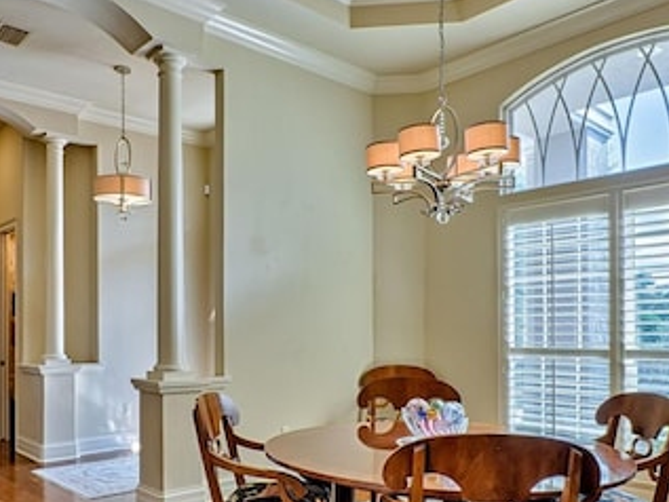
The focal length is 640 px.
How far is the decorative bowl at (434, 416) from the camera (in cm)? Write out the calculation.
Edges: (400, 420), (465, 412)
Actual span: about 28.5 cm
Span in the image = sqrt((465 - 400)^2 + (420 - 412)^2) = 65 px
Depth = focal length * actual span / span in the image = 640 * 28.5 / 65 = 280.6 cm
